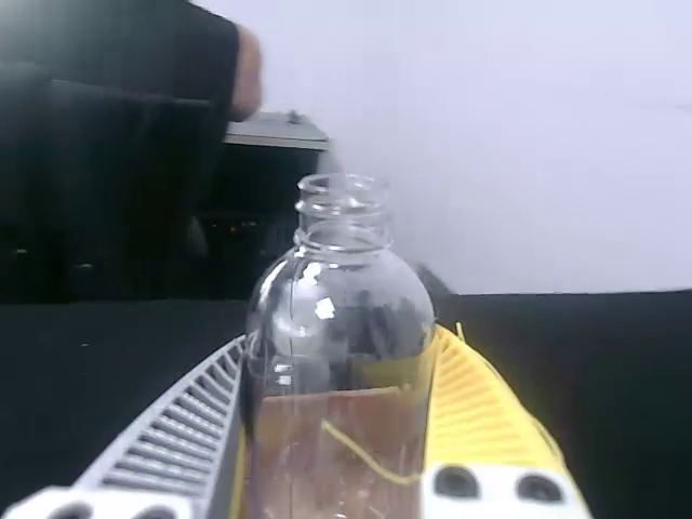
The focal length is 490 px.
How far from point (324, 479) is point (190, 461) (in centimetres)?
3.1

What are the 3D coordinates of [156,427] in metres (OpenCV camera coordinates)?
(-0.035, 0.031, 0.090)

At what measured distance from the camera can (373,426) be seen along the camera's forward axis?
0.333ft

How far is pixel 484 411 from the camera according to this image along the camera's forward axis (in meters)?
0.10

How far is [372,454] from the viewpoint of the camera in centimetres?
10.2

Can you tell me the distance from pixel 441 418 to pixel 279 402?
3.4 centimetres

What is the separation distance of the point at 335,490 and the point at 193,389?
0.04 metres

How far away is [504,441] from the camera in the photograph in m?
0.09

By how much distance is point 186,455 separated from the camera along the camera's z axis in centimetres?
8.6

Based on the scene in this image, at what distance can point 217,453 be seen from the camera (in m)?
0.09

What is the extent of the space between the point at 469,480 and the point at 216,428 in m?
0.05

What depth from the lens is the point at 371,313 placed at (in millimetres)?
100

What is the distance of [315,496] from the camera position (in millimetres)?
104

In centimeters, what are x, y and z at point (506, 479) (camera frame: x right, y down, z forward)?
(2.5, 3.4, 7.6)
